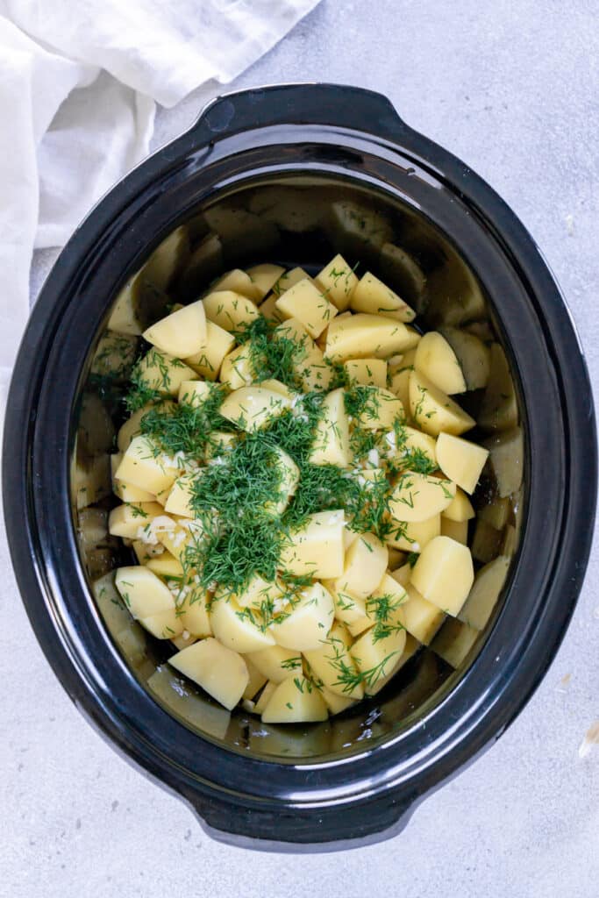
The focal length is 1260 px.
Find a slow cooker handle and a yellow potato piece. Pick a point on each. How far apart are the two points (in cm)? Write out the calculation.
Slow cooker handle: at (299, 110), depth ≈ 59.6 cm
Yellow potato piece: at (366, 338), depth ≈ 64.8 cm
Gap across the image ≈ 10.8 cm
Depth gap = 64.8 − 59.6 = 5.2 cm
Straight-line distance = √(gap across the image² + depth gap²) = √(10.8² + 5.2²) = 12.0 cm
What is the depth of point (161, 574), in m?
0.65
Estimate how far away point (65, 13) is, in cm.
69.4
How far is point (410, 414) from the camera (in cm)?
65.8
